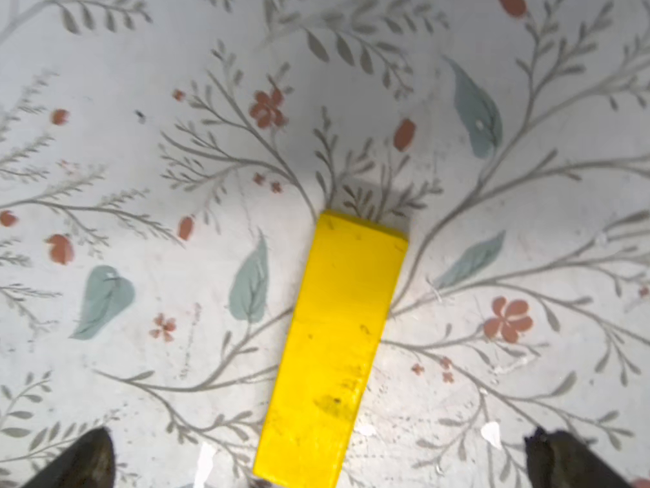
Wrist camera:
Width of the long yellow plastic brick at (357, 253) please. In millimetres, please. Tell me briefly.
Somewhere near 29 mm.

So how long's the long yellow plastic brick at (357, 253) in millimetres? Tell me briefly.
Estimated 91 mm.

